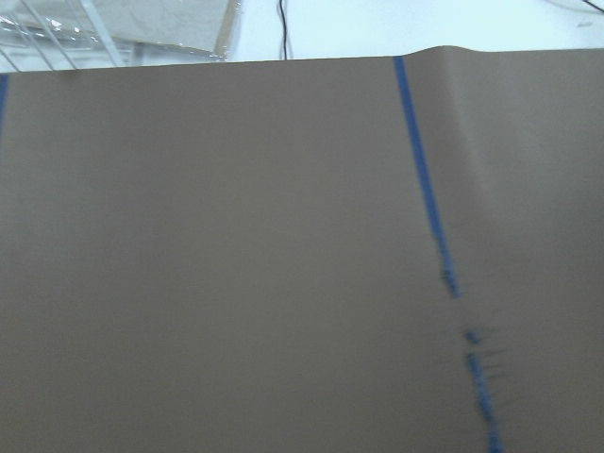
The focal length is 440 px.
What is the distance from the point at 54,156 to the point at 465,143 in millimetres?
376

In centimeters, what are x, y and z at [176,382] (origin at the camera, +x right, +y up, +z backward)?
(-9.4, -11.5, -32.9)

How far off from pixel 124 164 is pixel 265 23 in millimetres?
249

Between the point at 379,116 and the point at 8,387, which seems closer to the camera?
the point at 8,387

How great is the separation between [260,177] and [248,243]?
0.206 feet

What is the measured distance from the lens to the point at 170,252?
36.4cm

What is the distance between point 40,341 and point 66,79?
0.243 metres

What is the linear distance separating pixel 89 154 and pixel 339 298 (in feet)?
0.836

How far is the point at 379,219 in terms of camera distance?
384 mm

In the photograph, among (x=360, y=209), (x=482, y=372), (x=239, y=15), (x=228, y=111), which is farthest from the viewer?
(x=239, y=15)

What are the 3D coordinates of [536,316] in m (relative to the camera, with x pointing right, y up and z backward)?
(0.193, -0.072, -0.361)

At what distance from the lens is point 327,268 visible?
1.200 ft

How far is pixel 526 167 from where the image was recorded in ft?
1.349

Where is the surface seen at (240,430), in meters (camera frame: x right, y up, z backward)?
(-0.045, -0.147, -0.320)

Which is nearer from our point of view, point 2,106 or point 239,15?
point 2,106

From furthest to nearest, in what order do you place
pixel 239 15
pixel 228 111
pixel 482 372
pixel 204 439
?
pixel 239 15
pixel 228 111
pixel 482 372
pixel 204 439

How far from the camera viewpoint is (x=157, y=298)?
1.148 ft

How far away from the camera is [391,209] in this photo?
0.388 metres

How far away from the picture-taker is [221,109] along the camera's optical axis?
1.361ft

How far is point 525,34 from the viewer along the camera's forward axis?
53.7 cm

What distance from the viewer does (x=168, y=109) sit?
0.412 meters

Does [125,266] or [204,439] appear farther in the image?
[125,266]

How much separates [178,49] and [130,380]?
14.24 inches
